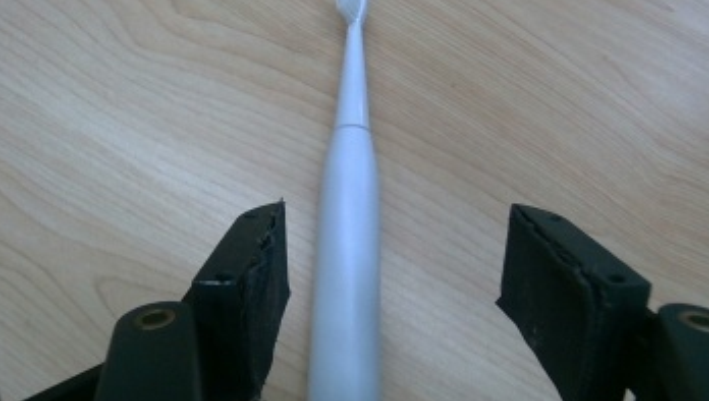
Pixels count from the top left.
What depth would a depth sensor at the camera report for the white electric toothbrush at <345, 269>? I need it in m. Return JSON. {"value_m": 0.163}
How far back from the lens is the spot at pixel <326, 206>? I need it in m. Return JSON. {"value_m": 0.174}
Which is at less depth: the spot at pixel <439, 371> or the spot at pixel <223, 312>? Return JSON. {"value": "spot at pixel <223, 312>"}
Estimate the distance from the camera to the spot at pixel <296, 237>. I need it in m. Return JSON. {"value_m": 0.183}
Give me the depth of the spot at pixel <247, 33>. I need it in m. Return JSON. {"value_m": 0.213}
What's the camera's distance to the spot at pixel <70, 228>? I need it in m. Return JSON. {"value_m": 0.173}
